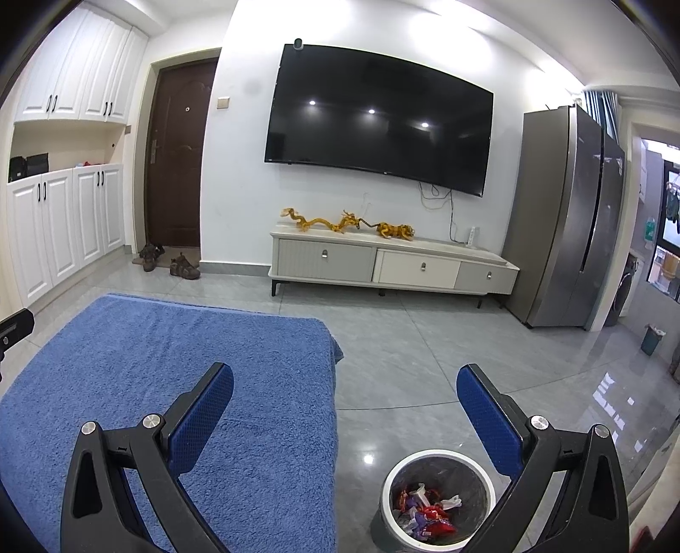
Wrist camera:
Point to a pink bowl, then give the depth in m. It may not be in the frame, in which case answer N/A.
N/A
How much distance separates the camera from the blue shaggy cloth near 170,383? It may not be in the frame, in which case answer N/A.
Approx. 0.31m
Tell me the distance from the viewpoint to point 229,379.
Approx. 0.11m
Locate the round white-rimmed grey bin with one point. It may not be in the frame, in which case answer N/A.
438,457
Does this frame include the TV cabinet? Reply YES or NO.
YES
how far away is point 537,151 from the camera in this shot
Approx. 1.41m
